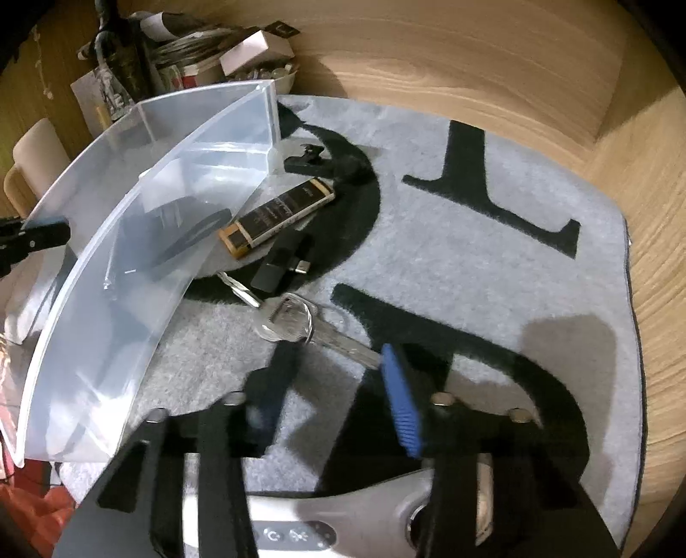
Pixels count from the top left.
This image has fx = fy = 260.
camera-to-point (112,334) distance: 8.8 cm
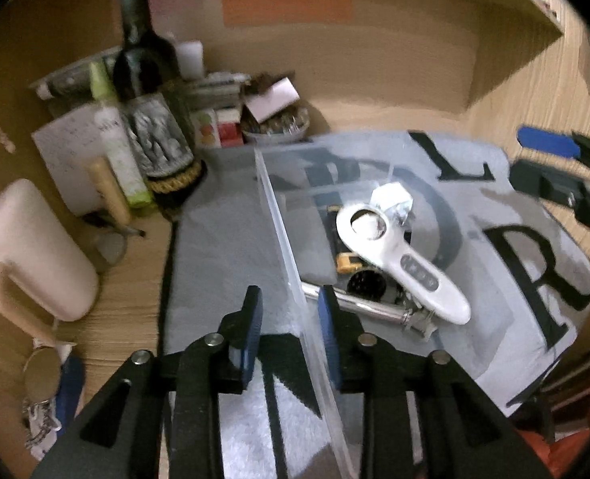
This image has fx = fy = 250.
camera-to-point (392,77) distance: 37.0 cm
